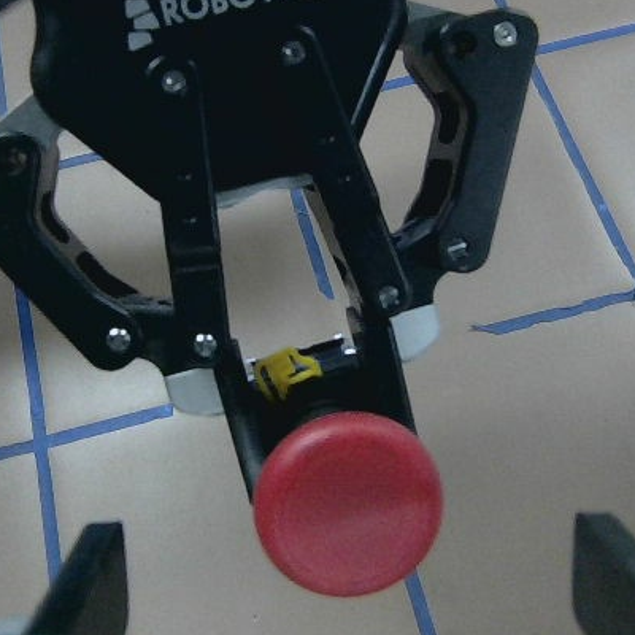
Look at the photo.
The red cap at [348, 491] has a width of 39 millimeters.
